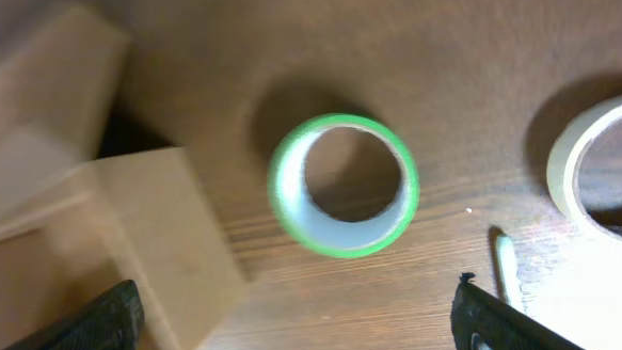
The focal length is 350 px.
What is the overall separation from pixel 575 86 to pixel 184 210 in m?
0.282

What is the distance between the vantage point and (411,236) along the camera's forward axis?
0.259 m

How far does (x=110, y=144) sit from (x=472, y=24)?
0.993 feet

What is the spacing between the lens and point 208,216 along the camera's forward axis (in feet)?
0.961

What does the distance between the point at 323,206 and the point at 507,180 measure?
0.128 meters

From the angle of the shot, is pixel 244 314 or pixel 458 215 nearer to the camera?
pixel 458 215

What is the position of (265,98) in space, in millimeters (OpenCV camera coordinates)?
(-35, -58, 263)

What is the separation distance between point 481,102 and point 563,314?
0.158 metres

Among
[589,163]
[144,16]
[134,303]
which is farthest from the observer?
[144,16]

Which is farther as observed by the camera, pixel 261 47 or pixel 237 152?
pixel 237 152

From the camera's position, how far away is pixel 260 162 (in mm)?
274

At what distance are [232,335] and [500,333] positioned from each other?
11.24 inches

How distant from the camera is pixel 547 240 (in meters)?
0.239

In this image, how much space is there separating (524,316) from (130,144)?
1.011 ft

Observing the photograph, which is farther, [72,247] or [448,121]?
[72,247]

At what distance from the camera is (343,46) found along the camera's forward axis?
244mm

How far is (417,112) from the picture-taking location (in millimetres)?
241

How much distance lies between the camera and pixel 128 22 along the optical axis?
0.909 feet

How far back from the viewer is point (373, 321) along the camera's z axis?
278 mm

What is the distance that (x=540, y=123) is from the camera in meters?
0.226

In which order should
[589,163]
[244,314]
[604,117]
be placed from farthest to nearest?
[244,314] → [589,163] → [604,117]

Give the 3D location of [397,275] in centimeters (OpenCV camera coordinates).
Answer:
(6.6, 7.7, 26.7)

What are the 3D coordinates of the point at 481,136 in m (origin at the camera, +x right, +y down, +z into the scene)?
(0.114, -0.026, 0.235)
